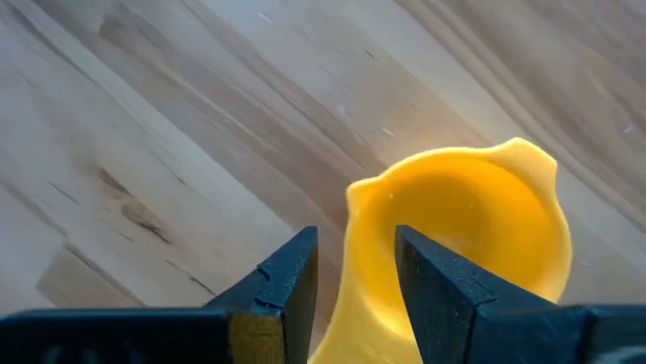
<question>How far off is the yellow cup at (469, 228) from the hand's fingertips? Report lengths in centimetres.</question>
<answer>5.9 centimetres.</answer>
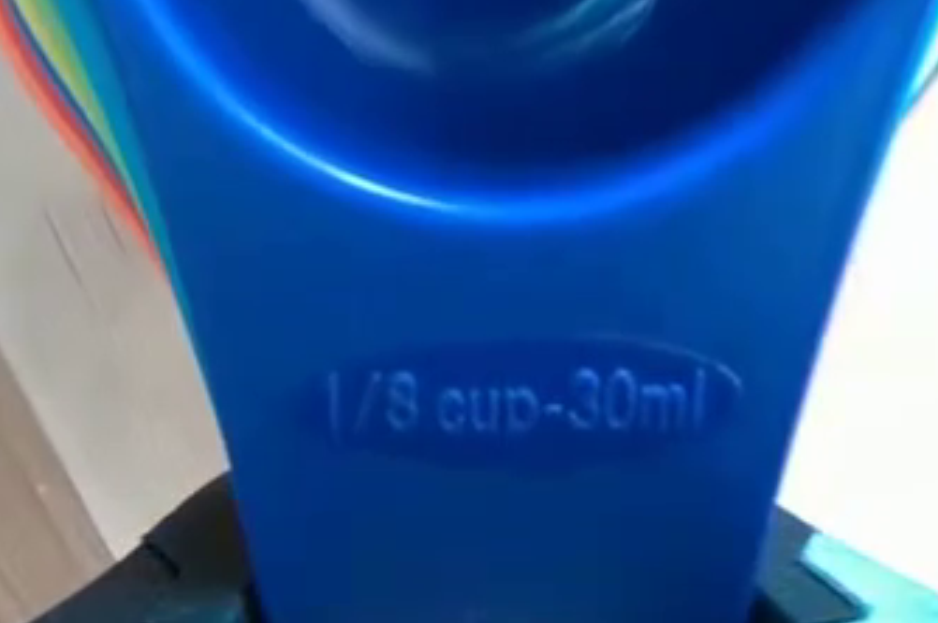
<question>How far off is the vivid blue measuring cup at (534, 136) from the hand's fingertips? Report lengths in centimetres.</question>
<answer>5.6 centimetres.</answer>
